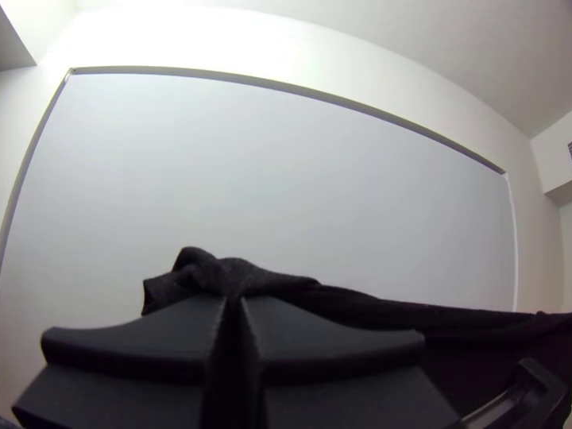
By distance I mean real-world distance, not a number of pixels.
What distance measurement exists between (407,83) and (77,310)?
129.4 centimetres

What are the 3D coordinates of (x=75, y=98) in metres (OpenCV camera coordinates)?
(-0.663, -0.397, 0.641)

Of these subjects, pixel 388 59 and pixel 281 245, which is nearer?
pixel 281 245

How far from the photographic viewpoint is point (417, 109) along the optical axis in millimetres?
858

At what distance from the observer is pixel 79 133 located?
0.622m

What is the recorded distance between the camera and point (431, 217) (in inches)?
30.69

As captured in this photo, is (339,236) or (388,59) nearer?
(339,236)

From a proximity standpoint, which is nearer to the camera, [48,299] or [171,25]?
[48,299]

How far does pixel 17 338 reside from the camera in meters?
0.435

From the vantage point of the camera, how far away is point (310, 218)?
69.4cm

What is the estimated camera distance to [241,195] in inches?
26.46

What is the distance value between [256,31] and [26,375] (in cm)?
133.5

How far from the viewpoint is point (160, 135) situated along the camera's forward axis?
2.189 ft

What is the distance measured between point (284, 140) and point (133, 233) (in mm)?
466

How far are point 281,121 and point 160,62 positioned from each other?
42.6 cm

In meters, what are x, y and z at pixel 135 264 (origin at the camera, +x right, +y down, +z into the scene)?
(-0.359, 0.122, 0.582)

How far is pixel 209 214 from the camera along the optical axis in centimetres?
64.6

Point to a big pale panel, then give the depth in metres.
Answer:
[250, 191], 0.679 metres
